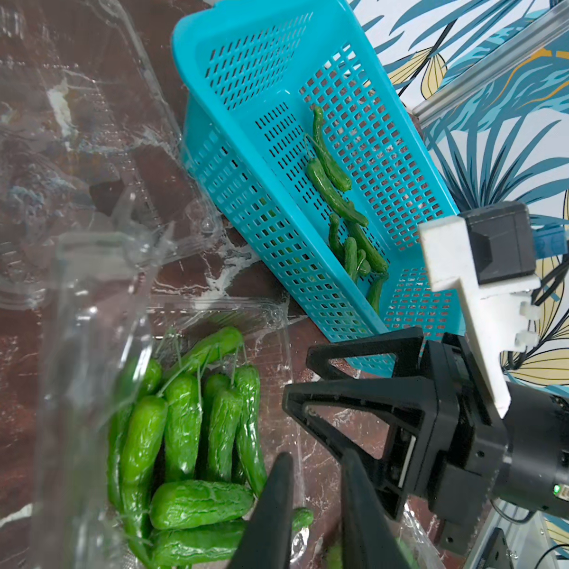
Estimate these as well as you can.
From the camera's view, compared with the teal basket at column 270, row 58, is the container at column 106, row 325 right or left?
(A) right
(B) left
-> B
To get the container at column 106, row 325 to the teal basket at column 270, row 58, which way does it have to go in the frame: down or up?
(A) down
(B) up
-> B
